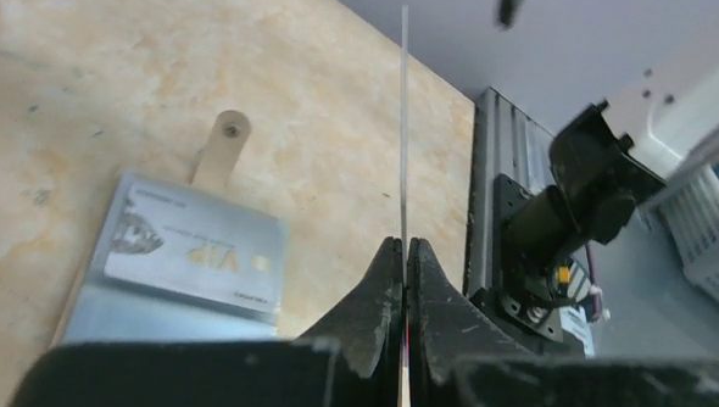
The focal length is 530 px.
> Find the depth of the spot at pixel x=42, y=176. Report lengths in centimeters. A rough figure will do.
28 centimeters.
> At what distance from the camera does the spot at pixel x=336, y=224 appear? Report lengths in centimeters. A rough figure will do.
39 centimeters.
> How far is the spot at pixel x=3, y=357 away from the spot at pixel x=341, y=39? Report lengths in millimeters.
443 millimeters.
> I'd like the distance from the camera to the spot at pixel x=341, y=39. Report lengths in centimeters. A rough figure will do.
58 centimeters.
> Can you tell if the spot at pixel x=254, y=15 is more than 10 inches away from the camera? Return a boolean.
True
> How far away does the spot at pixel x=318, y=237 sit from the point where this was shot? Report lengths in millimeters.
369 millimeters.
